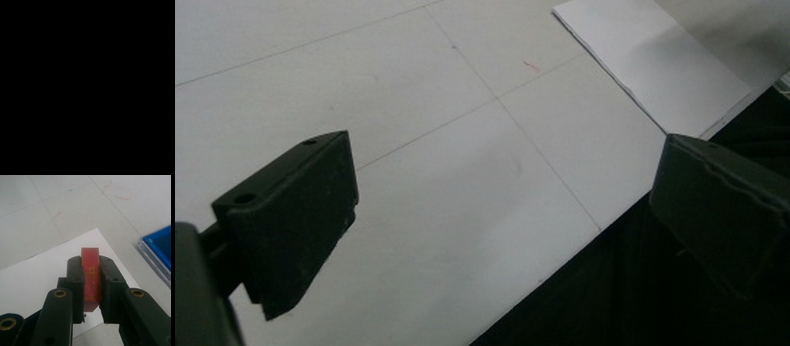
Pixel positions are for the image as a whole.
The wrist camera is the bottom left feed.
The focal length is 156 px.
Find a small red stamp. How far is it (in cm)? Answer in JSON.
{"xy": [90, 278], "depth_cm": 9.0}
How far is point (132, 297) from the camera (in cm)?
6.8
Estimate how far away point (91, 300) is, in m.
0.084
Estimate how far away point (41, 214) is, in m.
0.232
